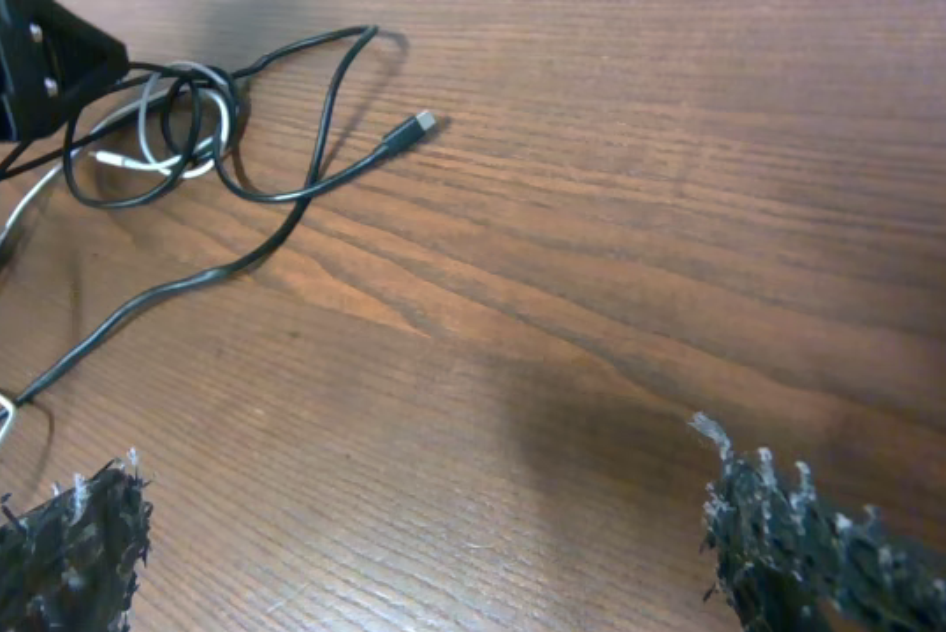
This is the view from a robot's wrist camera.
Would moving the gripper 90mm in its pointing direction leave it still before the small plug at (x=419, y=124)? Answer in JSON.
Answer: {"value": true}
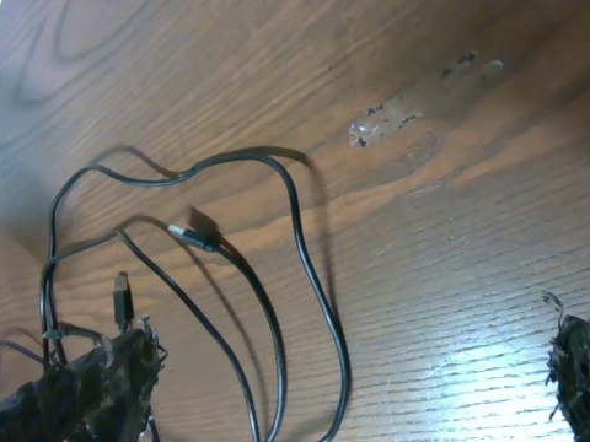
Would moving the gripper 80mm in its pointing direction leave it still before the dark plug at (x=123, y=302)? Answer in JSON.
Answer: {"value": true}
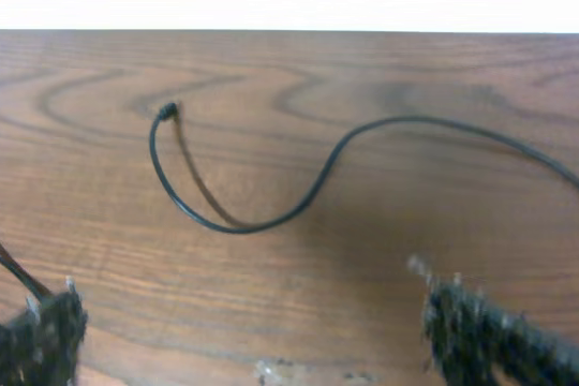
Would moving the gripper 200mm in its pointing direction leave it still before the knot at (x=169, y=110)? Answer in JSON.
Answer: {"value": true}
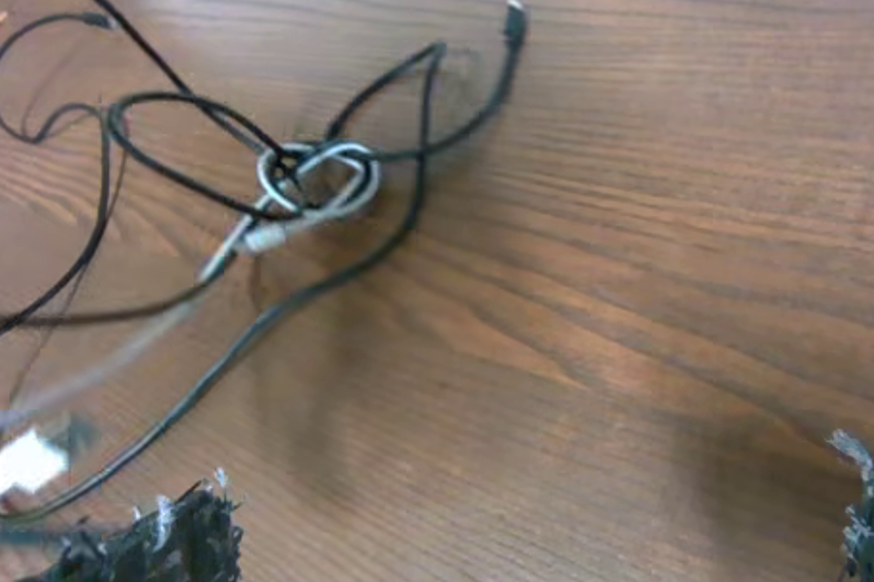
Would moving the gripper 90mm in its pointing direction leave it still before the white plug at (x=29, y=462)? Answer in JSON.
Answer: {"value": true}
